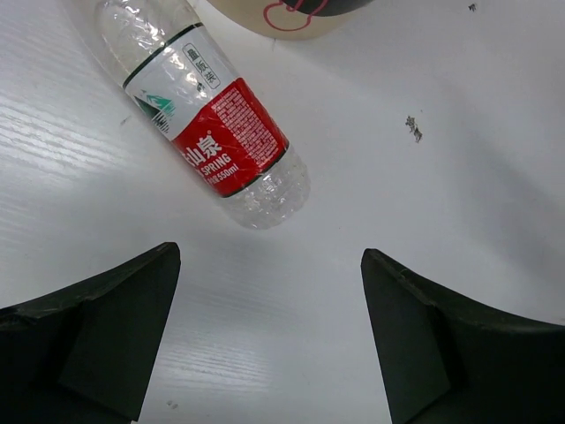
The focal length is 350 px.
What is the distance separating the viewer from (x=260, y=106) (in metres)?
0.222

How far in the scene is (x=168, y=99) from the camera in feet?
0.633

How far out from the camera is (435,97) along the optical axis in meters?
0.374

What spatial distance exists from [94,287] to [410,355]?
3.46 inches

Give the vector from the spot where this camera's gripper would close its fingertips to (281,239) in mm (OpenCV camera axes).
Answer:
(5, 4, 147)

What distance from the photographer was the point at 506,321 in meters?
0.072

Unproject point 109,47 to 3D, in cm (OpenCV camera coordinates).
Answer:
(-9.6, -9.3, 19.1)

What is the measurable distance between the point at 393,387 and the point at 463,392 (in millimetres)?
44

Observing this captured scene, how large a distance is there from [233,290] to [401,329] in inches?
7.71

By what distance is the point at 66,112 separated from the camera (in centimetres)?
21.6

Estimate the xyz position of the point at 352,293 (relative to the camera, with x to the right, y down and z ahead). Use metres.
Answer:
(0.069, 0.077, 0.339)

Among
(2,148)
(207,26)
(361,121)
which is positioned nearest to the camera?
(2,148)

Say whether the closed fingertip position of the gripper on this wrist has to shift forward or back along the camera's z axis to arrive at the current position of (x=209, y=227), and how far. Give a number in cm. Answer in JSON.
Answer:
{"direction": "forward", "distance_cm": 11.7}

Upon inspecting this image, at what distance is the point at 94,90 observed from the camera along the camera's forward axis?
0.222 metres

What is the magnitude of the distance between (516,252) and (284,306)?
0.363 m

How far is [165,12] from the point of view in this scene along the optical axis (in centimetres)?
18.5

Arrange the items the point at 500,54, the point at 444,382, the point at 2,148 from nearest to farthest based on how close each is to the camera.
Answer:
1. the point at 444,382
2. the point at 2,148
3. the point at 500,54

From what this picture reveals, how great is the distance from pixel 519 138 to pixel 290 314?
392 millimetres

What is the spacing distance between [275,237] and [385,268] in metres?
0.182

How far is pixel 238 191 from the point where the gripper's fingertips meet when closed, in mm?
82

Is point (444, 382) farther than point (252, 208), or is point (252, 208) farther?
point (252, 208)

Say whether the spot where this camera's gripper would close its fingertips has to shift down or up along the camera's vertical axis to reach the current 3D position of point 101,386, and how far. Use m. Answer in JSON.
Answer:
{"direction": "down", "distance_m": 0.028}

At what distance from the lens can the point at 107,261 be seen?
234mm

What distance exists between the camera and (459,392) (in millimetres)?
68

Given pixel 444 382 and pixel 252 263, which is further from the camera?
pixel 252 263

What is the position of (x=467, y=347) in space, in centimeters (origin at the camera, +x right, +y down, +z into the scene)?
(3.4, 2.5, 6.4)
